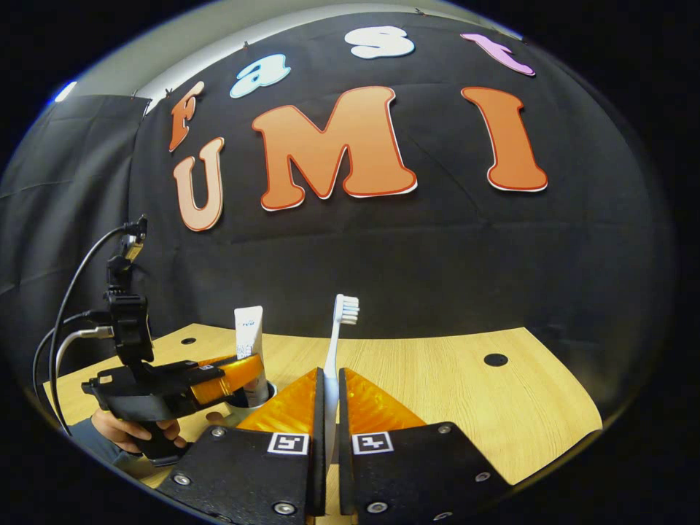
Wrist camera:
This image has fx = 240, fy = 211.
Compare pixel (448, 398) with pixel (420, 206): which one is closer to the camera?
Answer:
pixel (448, 398)
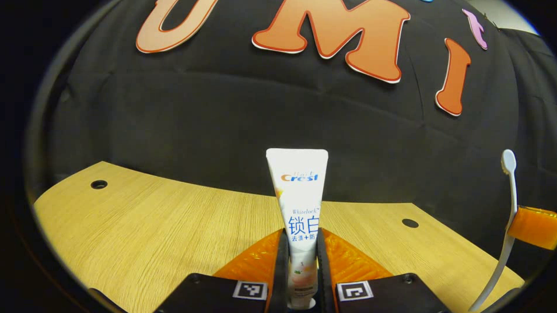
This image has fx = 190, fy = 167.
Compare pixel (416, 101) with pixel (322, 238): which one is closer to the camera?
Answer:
pixel (322, 238)
